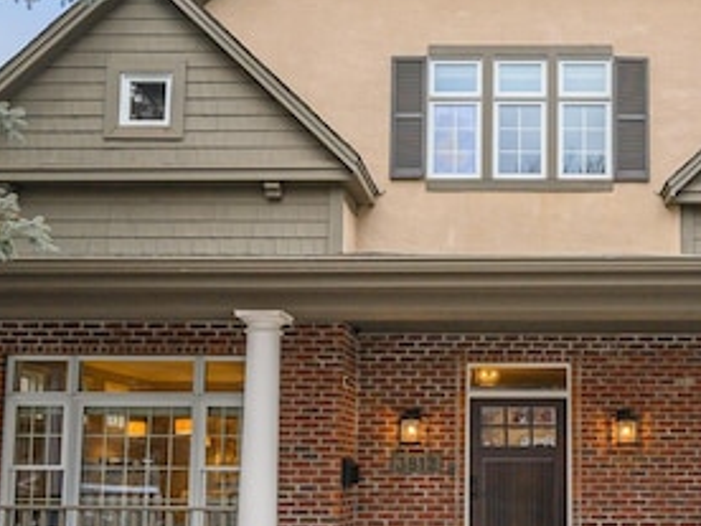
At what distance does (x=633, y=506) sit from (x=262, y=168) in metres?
4.98

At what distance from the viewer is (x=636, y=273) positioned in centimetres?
892

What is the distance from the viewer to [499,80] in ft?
38.7

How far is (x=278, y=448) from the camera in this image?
1059cm

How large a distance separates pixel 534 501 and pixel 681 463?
155 centimetres

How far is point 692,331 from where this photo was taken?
11.6 metres

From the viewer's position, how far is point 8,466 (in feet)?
38.8

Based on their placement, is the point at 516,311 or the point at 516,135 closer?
the point at 516,311

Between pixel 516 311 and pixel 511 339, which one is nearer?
pixel 516 311

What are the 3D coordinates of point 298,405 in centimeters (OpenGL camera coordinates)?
(-47, -132, -1125)

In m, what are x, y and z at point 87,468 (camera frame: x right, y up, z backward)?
(-2.47, -1.94, -11.81)

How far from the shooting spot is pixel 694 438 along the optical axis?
11646 mm

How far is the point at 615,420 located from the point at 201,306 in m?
4.52

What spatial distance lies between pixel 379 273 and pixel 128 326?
11.7 ft

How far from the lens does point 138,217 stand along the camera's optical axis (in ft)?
37.2

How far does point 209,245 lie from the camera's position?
36.7 feet

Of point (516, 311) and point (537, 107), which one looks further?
point (537, 107)

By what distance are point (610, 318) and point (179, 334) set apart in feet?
13.8

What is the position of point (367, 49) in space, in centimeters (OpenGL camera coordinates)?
(17, 221, -1206)

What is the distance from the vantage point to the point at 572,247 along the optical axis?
11.4 metres

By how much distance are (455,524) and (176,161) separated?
4.55 metres
